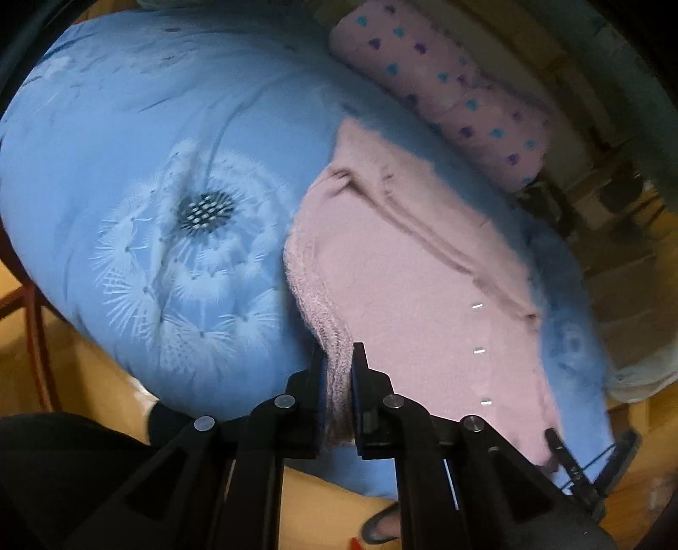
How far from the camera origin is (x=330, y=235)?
0.706 feet

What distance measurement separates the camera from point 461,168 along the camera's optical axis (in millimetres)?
647

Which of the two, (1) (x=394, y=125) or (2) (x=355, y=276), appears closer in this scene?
(2) (x=355, y=276)

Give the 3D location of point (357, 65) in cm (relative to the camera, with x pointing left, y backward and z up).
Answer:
(-6.0, -60.7, 69.7)

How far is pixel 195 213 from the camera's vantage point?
0.15 metres

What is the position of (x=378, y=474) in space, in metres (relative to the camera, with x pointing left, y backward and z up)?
(-0.028, -0.144, -0.133)

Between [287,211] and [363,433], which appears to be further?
[287,211]

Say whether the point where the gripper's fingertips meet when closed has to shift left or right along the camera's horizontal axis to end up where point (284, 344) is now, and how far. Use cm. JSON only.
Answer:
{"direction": "left", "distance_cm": 3.1}

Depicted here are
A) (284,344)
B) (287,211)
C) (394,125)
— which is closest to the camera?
(284,344)

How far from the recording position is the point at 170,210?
0.14m

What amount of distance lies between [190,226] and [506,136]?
88.2cm

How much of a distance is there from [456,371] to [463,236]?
8.46 inches

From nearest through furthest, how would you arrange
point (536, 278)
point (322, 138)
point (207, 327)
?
point (207, 327) < point (322, 138) < point (536, 278)

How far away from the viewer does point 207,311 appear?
13.0cm

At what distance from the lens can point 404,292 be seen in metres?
0.23

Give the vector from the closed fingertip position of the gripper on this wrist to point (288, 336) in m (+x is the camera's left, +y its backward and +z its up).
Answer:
(0.030, -0.022, 0.003)

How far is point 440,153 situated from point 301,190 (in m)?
0.55

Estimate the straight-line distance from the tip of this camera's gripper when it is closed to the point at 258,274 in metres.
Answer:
0.07

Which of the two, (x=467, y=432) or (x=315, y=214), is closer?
(x=467, y=432)

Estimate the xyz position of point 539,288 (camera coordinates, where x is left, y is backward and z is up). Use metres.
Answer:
(-0.561, -0.563, -0.011)

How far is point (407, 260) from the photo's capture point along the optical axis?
0.843 ft

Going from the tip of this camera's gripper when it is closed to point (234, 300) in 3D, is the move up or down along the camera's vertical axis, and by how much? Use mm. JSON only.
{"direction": "up", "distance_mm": 25}

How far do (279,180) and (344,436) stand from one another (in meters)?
0.21

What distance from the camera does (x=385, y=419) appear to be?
0.07 meters

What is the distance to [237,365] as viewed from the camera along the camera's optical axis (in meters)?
0.13

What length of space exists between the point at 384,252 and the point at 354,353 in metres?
0.15

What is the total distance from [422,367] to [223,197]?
21.0cm
